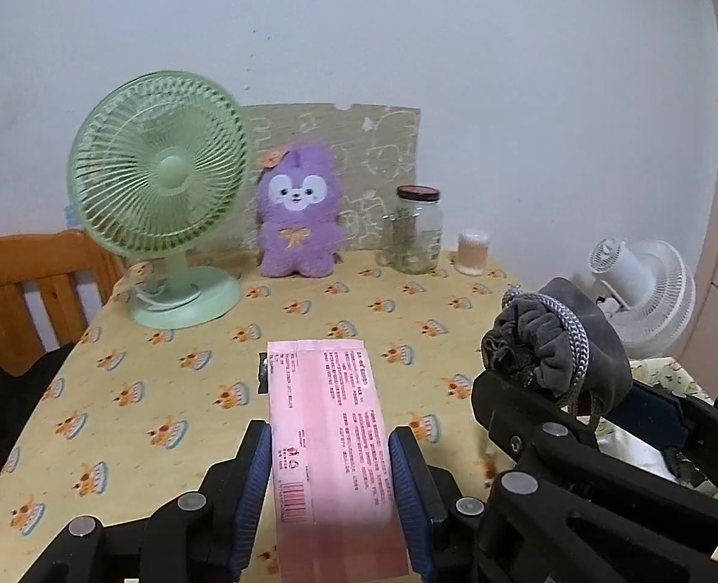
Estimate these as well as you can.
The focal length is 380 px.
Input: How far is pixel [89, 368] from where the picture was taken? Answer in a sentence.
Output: Pixel [89, 368] appears at a camera distance of 14.3 in.
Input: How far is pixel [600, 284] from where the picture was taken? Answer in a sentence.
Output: Pixel [600, 284] appears at a camera distance of 27.4 in.
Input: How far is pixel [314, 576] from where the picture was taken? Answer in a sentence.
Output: Pixel [314, 576] appears at a camera distance of 3.3 in.
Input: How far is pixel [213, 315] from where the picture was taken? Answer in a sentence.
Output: Pixel [213, 315] appears at a camera distance of 18.9 in.
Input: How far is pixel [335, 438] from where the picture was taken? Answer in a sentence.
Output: Pixel [335, 438] appears at a camera distance of 4.5 in.
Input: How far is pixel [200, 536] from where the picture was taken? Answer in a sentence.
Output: Pixel [200, 536] appears at a camera distance of 2.4 in.
